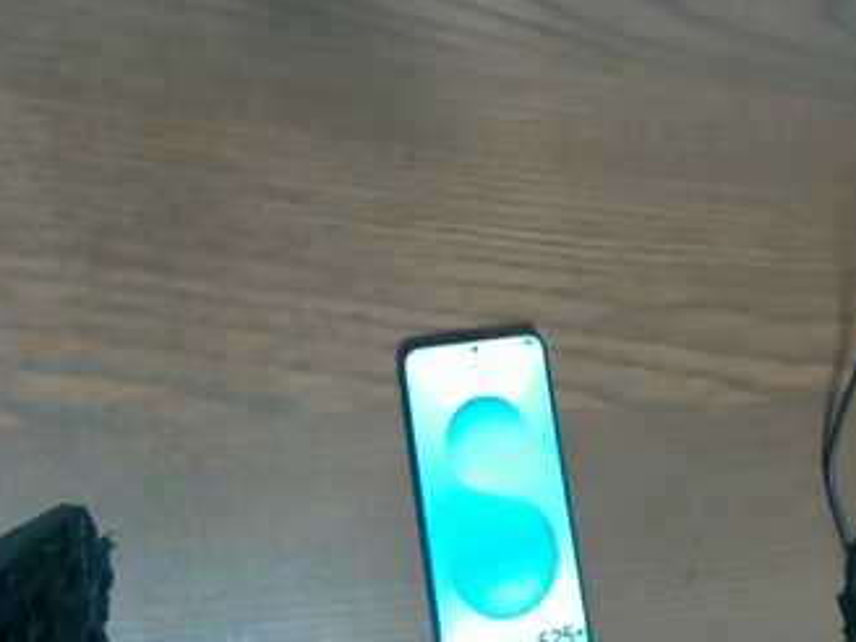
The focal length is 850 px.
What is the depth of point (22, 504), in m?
0.333
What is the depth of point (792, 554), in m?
0.466
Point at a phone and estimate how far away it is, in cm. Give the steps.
Position in the image: (486, 460)
Endpoints: (419, 519), (567, 498)
Size in pixels = √((567 - 419)² + (519 - 498)²) = 149 px
Physical size ≈ 7.3 cm
Depth = focal length × physical size / size in pixels = 850 × 7.3 / 149 = 41.6 cm
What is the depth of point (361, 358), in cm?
39.7
